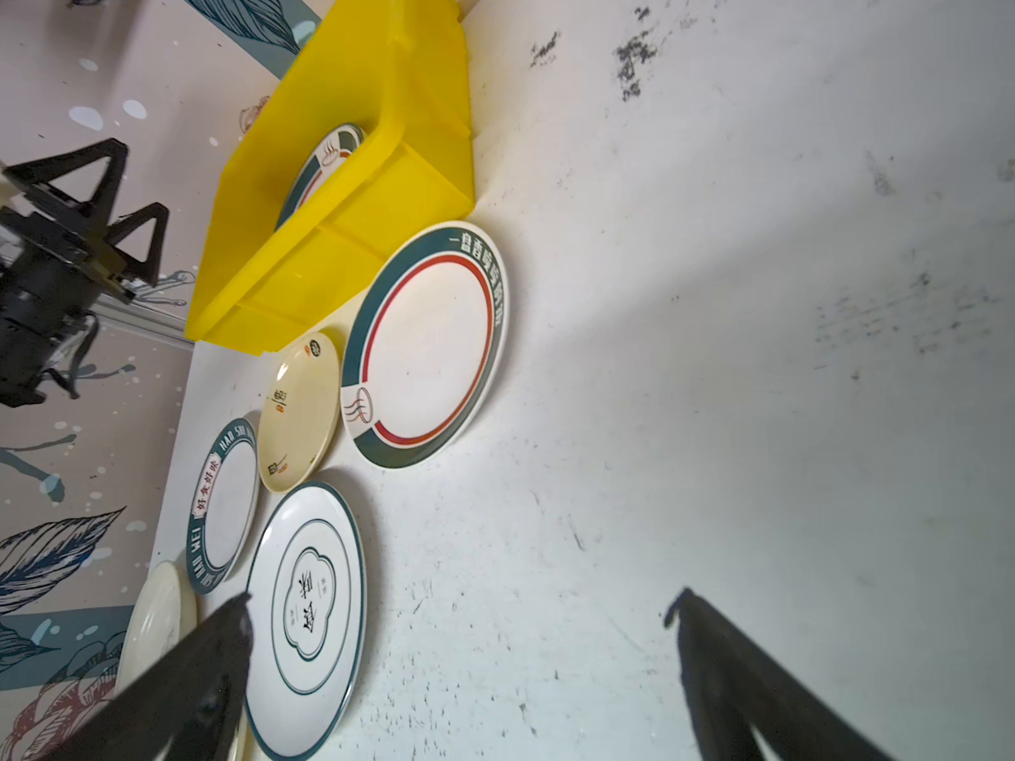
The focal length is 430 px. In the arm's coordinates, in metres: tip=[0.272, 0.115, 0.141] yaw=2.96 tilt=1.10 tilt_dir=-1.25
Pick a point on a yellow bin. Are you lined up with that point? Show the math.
Yellow bin: pixel (271, 297)
Where the gripper would land if it went straight down: (672, 600)
Gap right in the picture: about -0.308 m
Gap up in the picture: about 0.250 m
Picture right, in the arm's axes = (cos(yaw), sin(yaw)) = (cos(2.96), sin(2.96)) = (-0.984, 0.181)
Picture up, in the arm's axes = (-sin(yaw), cos(yaw)) = (-0.181, -0.984)
Move = gap right * picture right + gap up * picture up = -0.308 * (-0.984, 0.181) + 0.250 * (-0.181, -0.984) = (0.258, -0.302) m
New position = tip + move = (0.272, 0.115) + (0.258, -0.302) = (0.530, -0.187) m
Length of the move = sqrt(0.258^2 + (-0.302)^2) = 0.397 m
Lined up (within 0.02 m)? 0.397 >= 0.02, so no
